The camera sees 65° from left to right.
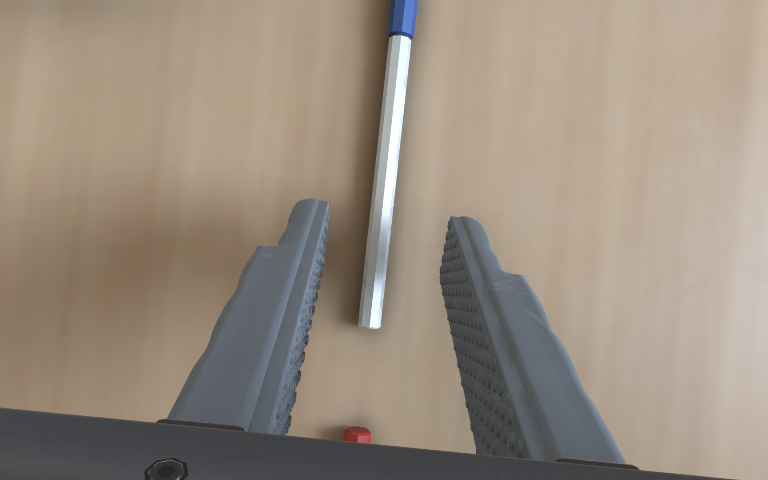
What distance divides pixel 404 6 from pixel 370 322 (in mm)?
118

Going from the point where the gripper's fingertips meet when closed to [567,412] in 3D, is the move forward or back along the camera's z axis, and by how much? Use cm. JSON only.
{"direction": "back", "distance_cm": 10.1}

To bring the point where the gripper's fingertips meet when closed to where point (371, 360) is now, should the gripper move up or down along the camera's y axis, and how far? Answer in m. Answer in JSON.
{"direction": "down", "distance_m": 0.046}

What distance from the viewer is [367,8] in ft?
0.763

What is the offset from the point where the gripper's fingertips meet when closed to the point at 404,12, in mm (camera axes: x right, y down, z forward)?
(7, -85, 15)

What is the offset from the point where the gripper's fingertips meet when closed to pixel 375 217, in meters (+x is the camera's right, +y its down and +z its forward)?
(-0.004, -0.009, 0.015)

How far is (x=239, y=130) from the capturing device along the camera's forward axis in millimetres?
229

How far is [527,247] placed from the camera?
234 millimetres

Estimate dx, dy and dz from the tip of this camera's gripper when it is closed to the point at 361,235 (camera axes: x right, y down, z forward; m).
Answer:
(-0.009, -0.002, 0.022)

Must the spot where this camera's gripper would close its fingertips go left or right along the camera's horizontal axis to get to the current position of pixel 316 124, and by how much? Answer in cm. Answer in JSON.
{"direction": "left", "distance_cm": 2.6}

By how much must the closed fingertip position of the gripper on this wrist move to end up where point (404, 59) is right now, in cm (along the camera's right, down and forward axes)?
(0.7, -6.8, 1.6)

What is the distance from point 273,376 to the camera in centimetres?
10.7

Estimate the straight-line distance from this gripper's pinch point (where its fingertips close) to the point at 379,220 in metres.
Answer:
0.016

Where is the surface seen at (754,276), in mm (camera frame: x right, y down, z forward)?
(147, 14, 239)

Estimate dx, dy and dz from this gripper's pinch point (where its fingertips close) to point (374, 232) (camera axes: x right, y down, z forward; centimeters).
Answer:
(-0.4, -0.3, 1.5)

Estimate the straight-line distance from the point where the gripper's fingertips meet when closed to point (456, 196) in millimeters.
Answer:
41

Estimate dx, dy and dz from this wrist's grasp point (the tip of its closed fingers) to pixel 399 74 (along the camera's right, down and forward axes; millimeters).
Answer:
(5, -62, 16)

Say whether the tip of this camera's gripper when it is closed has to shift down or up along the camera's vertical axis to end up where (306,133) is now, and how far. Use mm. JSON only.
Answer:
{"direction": "up", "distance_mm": 41}
